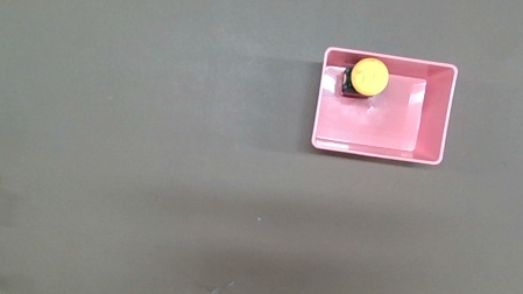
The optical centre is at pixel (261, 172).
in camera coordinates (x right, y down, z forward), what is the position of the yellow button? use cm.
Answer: 11.3, -10.6, 47.6
